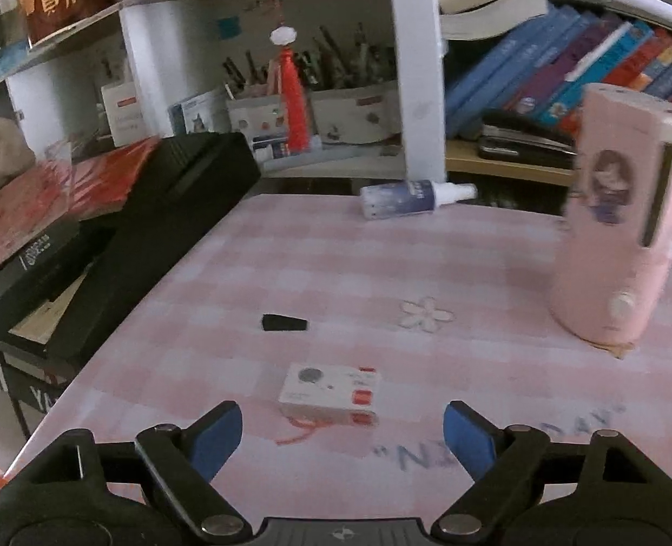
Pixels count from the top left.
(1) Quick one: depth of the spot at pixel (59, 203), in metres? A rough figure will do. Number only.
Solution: 0.42
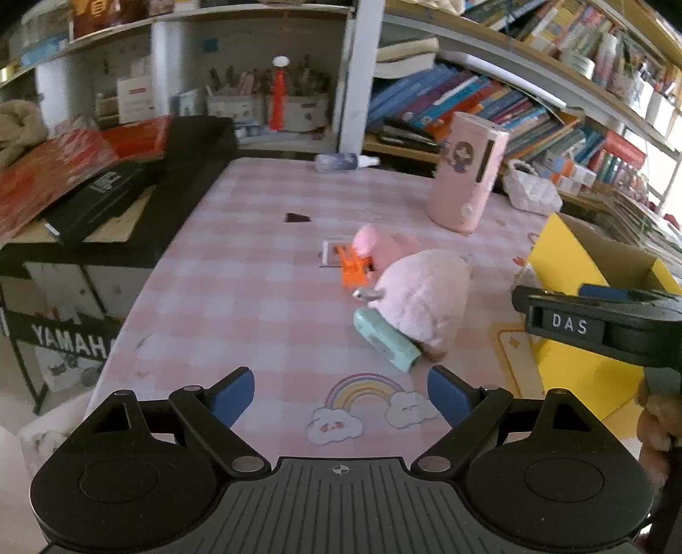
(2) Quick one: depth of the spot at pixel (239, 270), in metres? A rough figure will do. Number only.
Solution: 0.32
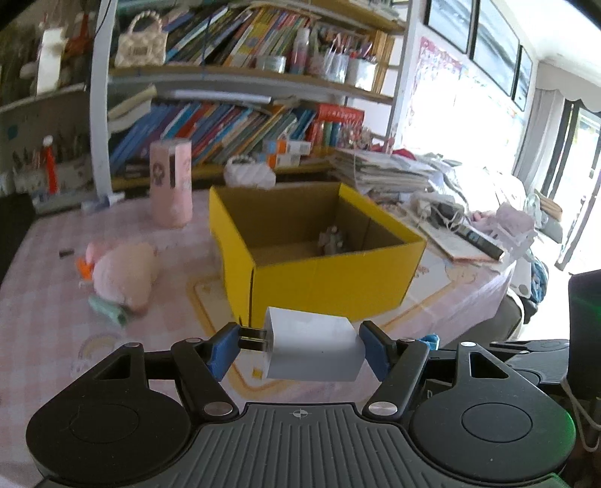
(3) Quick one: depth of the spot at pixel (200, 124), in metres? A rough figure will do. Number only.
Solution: 0.67
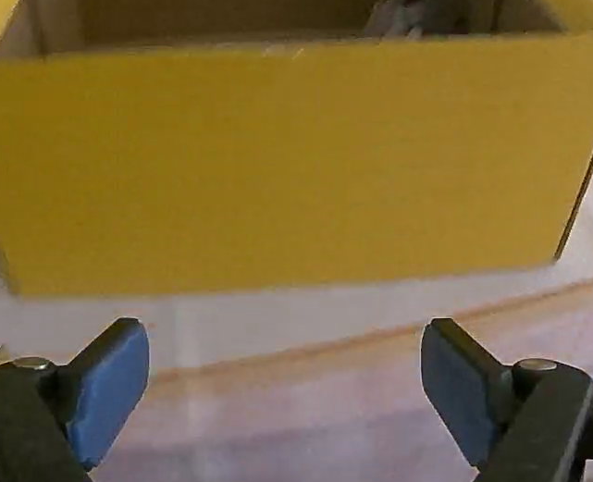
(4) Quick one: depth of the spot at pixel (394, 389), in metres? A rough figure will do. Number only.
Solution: 0.26
